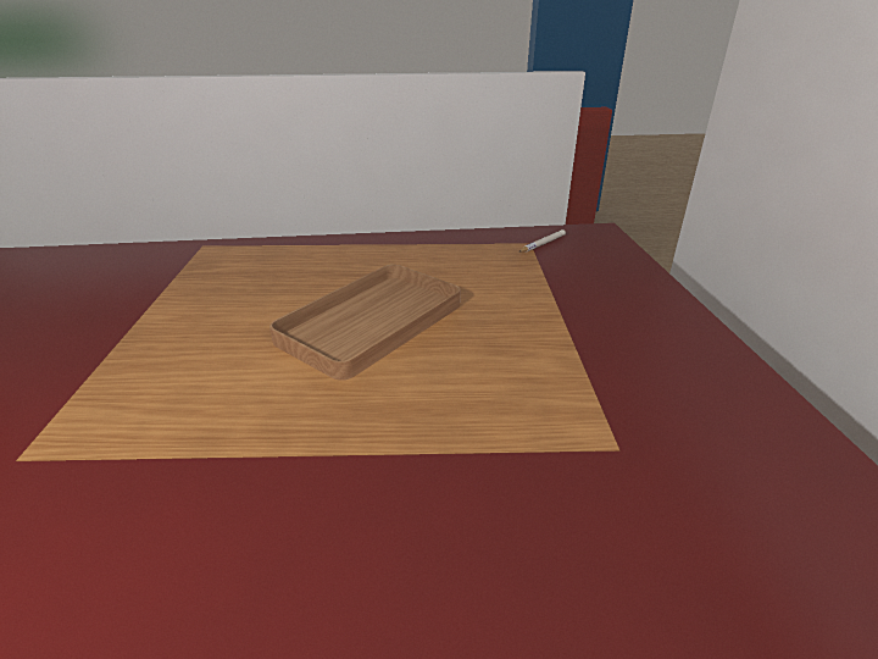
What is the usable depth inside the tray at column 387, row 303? 2 centimeters
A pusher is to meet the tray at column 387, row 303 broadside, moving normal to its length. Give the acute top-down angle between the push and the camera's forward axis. 52°
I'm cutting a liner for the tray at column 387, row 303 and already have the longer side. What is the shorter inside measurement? 11 centimeters
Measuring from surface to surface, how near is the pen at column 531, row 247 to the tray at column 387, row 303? 16 centimeters
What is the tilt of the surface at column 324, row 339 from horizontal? 0°
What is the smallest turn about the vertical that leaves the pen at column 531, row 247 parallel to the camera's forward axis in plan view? 46°
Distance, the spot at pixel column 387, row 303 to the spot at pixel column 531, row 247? 24 centimeters
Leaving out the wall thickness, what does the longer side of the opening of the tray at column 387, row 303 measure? 19 centimeters
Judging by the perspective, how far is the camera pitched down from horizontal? 32°
